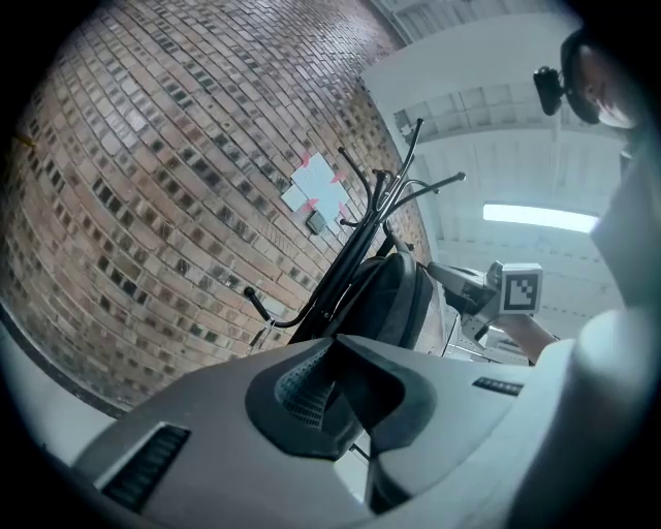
greater camera distance (the point at column 245, row 191, the bag at column 398, row 301) ... the point at column 245, row 191
the point at column 324, row 294 camera depth ... 12.4 inches
farther from viewpoint the point at column 311, row 216 vs the point at column 356, row 232 ... the point at column 311, row 216
spatial distance the bag at column 398, row 301 to the point at column 356, row 232 ... 7.6 inches
the point at column 379, row 238 depth value ... 42.2 inches
the point at column 302, row 296 vs the point at column 402, row 137 closest ... the point at column 302, row 296
